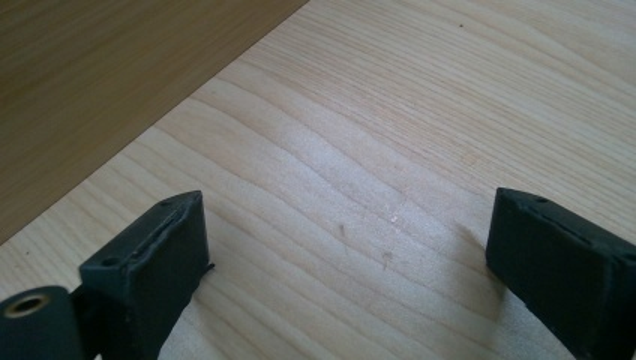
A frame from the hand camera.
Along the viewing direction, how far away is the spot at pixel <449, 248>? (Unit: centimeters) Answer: It's roughly 10.0 cm from the lens.
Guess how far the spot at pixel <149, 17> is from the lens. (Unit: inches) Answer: 3.9 in, roughly.
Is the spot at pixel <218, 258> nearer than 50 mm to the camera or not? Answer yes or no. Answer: No
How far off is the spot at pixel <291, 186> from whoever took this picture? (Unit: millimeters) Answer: That's 111 mm.
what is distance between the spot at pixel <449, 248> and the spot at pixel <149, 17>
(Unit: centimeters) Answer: It's about 11.7 cm.
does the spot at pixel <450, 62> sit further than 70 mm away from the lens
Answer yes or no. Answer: Yes
